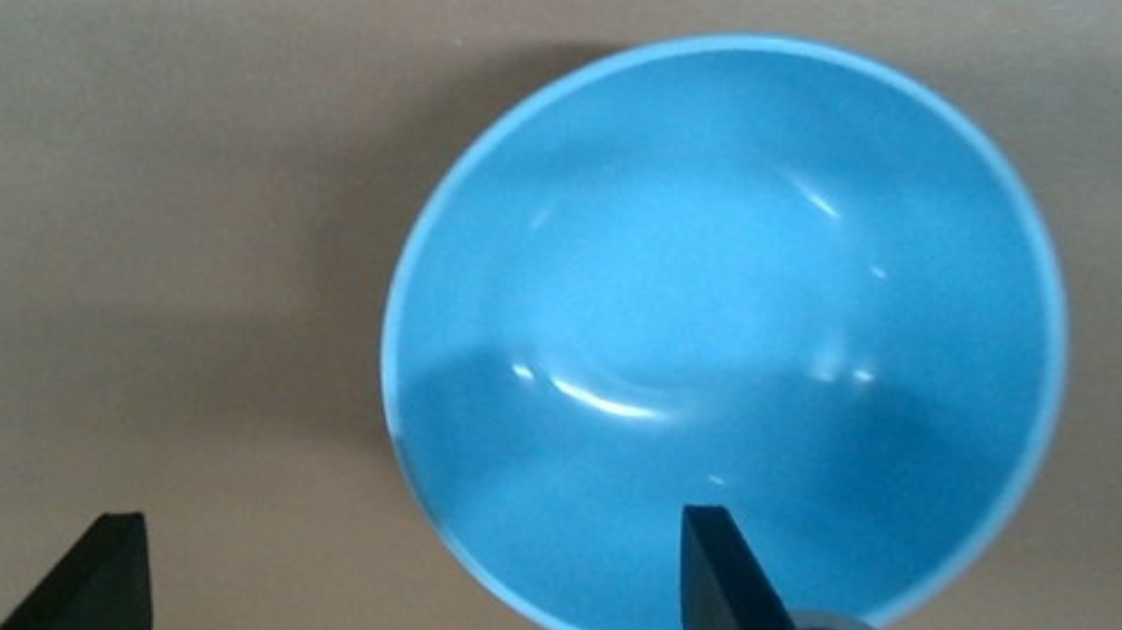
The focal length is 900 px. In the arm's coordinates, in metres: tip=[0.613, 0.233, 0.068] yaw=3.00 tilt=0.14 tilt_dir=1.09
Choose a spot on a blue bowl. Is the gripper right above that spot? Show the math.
Blue bowl: pixel (739, 275)
Where the gripper would land: (432, 459)
Error right in the image ≈ 0.073 m
Error up in the image ≈ 0.024 m
Image right, in the arm's axes = (cos(yaw), sin(yaw)) = (cos(3.00), sin(3.00)) = (-0.990, 0.141)
Image up, in the arm's axes = (-sin(yaw), cos(yaw)) = (-0.141, -0.990)
Move = error right · image right + error up · image up = 0.073 · (-0.990, 0.141) + 0.024 · (-0.141, -0.990) = (-0.076, -0.013) m
New position = tip + move = (0.613, 0.233) + (-0.076, -0.013) = (0.537, 0.220) m
Distance to move = √((-0.076)² + (-0.013)²) = 0.077 m
Lined up (within 0.02 m)? 0.077 ≥ 0.02, so no
